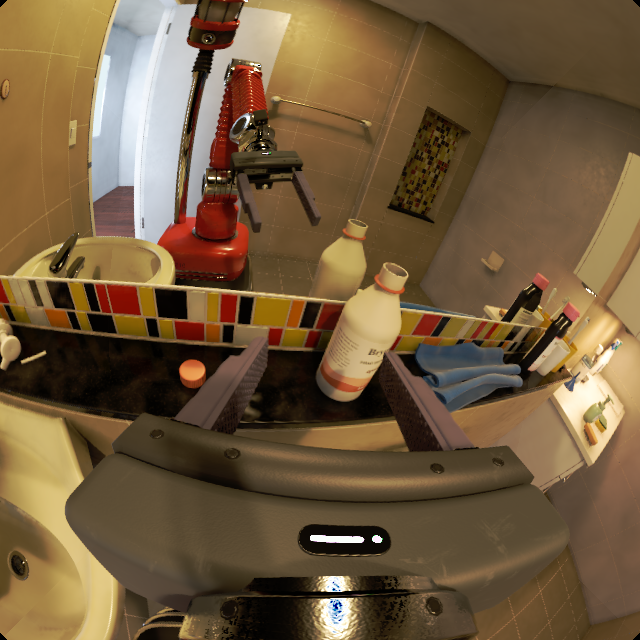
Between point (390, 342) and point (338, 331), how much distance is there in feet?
0.19

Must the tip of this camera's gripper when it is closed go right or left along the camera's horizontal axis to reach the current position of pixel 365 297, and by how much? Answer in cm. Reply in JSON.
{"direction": "right", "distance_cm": 4.3}

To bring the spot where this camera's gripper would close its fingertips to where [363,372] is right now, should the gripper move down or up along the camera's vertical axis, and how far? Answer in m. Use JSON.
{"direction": "down", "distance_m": 0.030}

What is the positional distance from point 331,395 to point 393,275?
0.17 meters

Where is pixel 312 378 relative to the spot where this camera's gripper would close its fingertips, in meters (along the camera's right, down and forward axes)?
(-0.014, 0.049, 0.155)

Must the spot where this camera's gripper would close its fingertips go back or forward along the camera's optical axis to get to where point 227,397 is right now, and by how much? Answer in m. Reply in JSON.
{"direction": "back", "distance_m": 0.094}

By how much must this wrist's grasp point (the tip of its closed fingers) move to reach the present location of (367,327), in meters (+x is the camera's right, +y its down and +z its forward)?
(0.044, -0.023, 0.060)

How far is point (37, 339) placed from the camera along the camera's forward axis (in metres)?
0.24

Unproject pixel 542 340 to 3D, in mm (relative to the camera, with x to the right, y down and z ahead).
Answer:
(511, 47, 470)

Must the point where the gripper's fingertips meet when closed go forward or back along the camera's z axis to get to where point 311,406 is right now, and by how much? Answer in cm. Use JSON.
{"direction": "forward", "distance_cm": 12.0}

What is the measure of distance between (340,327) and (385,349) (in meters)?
0.06

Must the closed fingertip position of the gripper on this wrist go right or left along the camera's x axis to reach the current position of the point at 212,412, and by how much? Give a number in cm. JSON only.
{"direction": "left", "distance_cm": 4.7}

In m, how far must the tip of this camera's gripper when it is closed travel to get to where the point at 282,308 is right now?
0.15

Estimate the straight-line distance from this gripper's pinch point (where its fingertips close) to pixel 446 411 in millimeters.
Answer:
106

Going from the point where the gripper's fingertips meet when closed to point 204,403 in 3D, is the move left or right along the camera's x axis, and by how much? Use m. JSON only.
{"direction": "left", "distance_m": 0.052}

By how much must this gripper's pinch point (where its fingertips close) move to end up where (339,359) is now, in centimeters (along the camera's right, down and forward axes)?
(1.8, 1.4, 9.6)

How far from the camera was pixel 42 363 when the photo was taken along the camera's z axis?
224 mm

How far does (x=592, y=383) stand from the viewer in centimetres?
91.2

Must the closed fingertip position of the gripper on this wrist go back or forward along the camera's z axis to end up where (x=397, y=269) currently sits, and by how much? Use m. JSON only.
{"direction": "forward", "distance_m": 0.062}

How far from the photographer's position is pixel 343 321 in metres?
0.28
